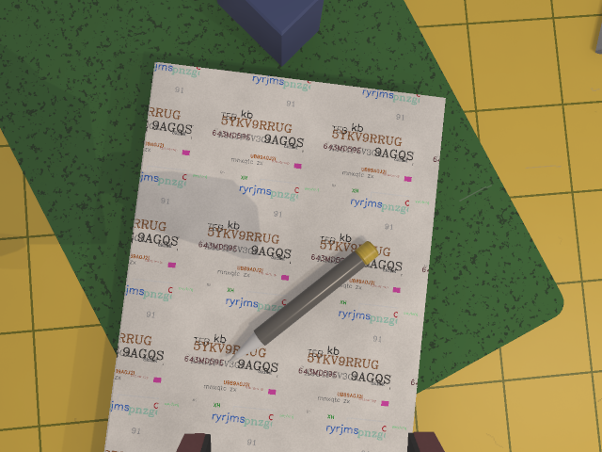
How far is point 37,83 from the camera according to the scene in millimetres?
284

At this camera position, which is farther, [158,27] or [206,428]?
[158,27]

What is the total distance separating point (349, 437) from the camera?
0.256 metres

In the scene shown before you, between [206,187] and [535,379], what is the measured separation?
0.225m

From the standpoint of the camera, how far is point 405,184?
26.3 centimetres

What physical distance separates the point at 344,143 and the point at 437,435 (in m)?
0.180

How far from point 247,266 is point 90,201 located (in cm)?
10.5

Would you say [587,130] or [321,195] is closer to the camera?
[321,195]

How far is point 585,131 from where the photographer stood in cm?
29.6

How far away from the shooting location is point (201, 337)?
255 millimetres

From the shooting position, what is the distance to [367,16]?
11.54 inches

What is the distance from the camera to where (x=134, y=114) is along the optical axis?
0.285 meters

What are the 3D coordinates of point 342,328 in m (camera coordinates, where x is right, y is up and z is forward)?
(0.023, -0.055, 0.258)

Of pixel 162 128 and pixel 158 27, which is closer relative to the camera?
pixel 162 128

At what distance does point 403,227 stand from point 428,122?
6.0 centimetres

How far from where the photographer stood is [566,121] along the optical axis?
0.296 metres

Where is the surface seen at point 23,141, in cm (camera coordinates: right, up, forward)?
(-16.3, 5.0, 28.2)
